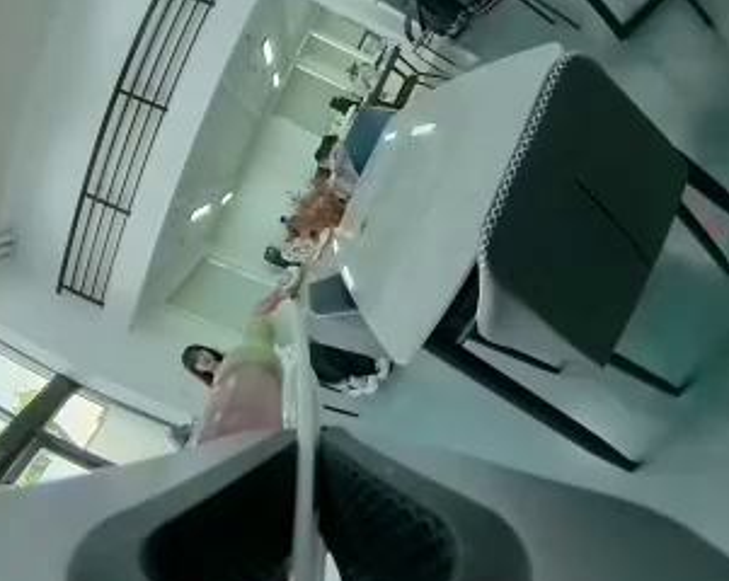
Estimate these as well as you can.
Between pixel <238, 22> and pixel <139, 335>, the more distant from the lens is pixel <139, 335>.
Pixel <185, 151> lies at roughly 4.15 m from the camera.
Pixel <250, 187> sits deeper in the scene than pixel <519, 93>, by 5.96 m.
